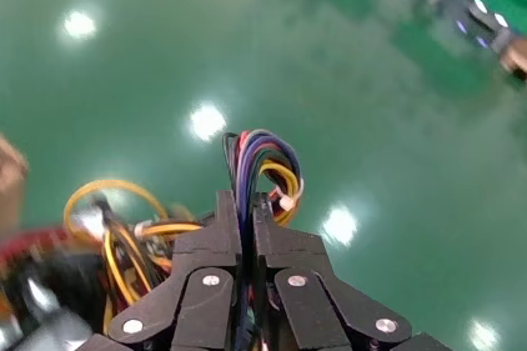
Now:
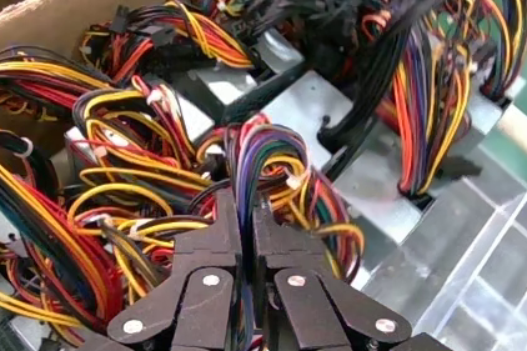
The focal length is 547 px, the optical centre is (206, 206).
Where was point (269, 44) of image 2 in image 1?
[32, 296]
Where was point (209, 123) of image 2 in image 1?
out of view
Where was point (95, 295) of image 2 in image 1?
out of view
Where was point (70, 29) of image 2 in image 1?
out of view
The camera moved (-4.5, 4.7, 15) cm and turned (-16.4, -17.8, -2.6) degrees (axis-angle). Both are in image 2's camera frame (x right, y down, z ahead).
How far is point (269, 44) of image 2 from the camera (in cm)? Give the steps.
Match in image 1: (32, 296)
Lens distortion: small
Corrected for the turn = (32, 296) rotated by (16.4, 17.8, 2.6) degrees = (209, 133)
Parallax in y = 133 − 44 = 89 px
Pixels from centre = 133 − 206 = -73 px
Depth = (focal length × move down − pixels from centre × move ahead) / parallax = (547 × 4.7 − (-73) × 15) / 89 = (2570.9 − (-1095)) / 89 = 3665.9 / 89 = 41.2 cm
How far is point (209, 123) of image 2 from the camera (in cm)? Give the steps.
Match in image 1: out of view, so can't triangulate
Depth ≈ 37.9 cm
